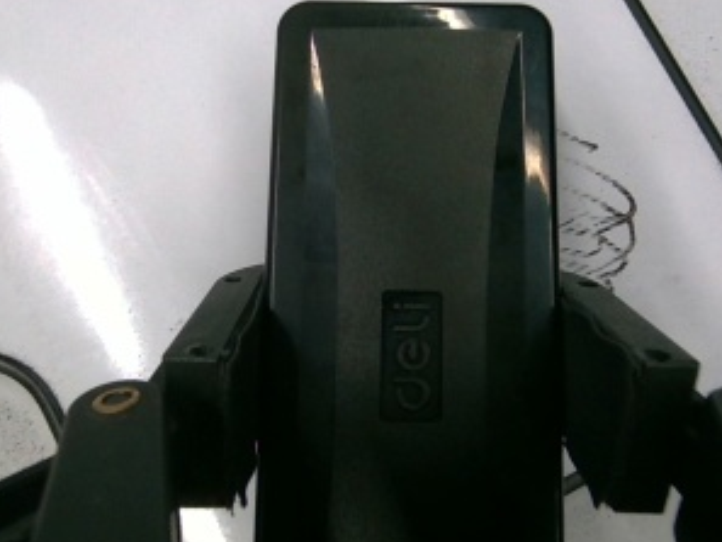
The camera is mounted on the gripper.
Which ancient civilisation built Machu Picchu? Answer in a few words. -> The Inca
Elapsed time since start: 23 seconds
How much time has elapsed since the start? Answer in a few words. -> 23 seconds
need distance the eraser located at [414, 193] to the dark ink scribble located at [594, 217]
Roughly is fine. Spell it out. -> six centimetres
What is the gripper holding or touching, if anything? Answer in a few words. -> A black whiteboard eraser
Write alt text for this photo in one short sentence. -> A robot gripper holds a dark, branded block over a white surface with marker scribbles.
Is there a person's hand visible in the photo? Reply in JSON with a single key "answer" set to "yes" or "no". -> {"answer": "no"}
